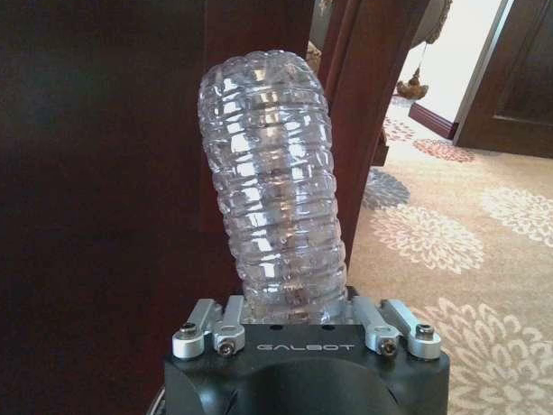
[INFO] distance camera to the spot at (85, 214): 727 millimetres
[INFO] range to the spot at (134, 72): 616 millimetres
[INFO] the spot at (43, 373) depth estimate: 481 millimetres
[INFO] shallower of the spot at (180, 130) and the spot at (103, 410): the spot at (103, 410)
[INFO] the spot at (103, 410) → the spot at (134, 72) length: 528 millimetres
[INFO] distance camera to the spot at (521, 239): 1081 millimetres
